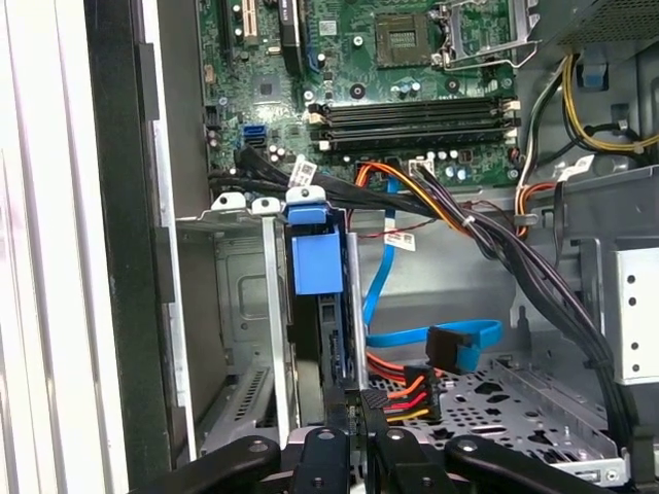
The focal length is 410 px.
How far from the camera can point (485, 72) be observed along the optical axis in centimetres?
32.2

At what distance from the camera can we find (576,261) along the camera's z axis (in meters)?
0.33

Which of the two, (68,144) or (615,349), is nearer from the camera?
(615,349)

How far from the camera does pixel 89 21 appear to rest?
0.16 metres

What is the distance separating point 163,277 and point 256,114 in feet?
0.62

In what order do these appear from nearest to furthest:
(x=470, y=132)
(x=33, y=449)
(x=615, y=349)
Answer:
(x=615, y=349) → (x=470, y=132) → (x=33, y=449)

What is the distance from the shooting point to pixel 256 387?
28.5 cm

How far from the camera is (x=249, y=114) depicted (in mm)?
318

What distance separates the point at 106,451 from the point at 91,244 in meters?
0.18

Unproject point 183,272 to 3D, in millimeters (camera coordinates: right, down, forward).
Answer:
(-85, 12, 243)

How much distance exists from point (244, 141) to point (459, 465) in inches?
10.62

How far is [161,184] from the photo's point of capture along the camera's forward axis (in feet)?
0.56

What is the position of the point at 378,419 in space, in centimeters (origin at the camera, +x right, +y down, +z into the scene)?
(1.6, 5.4, 13.0)

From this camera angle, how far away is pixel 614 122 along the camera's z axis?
333 millimetres

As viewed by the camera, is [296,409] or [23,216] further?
[23,216]

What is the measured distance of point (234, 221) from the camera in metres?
0.20

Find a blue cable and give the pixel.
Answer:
(383, 278)

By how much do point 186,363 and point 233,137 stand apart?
19.9 cm
